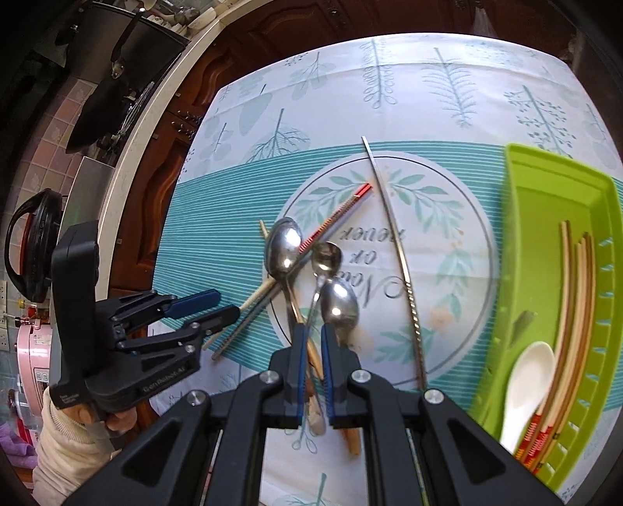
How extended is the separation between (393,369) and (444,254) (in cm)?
9.4

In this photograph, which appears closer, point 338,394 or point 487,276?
point 338,394

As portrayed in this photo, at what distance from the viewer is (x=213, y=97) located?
48.7cm

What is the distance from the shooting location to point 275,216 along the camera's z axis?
23.5cm

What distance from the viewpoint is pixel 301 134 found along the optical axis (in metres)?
0.240

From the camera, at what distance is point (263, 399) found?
70 mm

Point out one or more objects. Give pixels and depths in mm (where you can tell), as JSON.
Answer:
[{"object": "white spoon", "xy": [525, 382]}, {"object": "black kettle", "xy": [35, 249]}, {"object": "cream sleeve", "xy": [66, 427]}, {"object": "dark wooden cabinet", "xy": [156, 187], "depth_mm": 413}, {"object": "green tray", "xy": [521, 234]}]

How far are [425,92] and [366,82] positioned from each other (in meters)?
0.073

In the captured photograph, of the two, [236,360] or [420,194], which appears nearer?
[420,194]

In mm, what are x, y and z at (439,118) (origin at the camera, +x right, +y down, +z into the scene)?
(121, -143, 171)

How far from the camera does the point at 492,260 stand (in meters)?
0.140

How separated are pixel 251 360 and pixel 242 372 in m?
0.020

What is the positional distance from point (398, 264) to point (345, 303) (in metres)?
0.050

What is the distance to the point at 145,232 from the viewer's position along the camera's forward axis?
1.341 feet

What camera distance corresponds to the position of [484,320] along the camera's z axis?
0.447ft

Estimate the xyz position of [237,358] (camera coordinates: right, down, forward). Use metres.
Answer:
(-0.078, 0.095, 0.229)

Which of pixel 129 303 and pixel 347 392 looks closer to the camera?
pixel 347 392

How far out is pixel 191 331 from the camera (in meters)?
0.156
